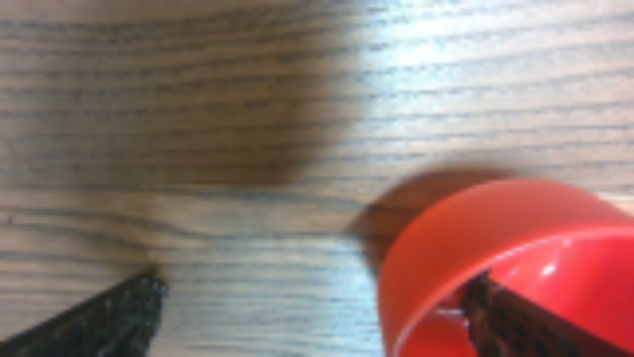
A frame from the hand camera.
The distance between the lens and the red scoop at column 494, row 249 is 0.066 meters.
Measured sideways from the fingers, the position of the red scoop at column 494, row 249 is 0.037 meters right.
